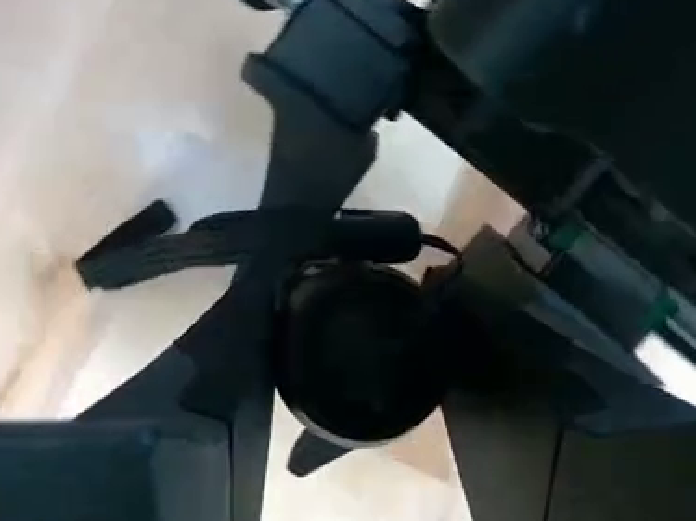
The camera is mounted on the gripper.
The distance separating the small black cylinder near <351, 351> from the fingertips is 1.0 inches.
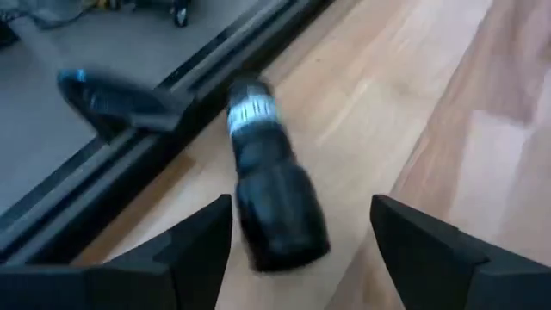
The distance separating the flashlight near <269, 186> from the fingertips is 0.6 inches.
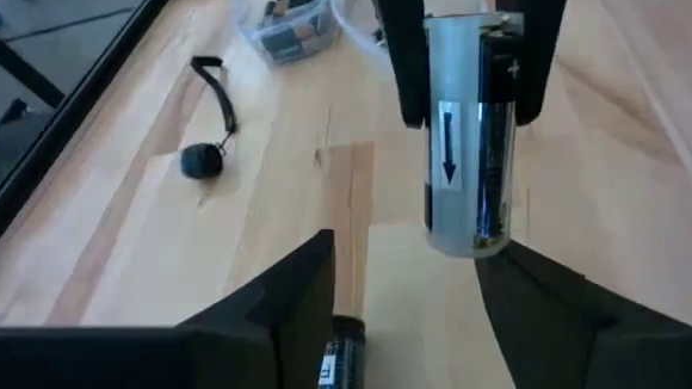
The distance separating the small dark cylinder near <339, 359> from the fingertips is 4.0 inches.
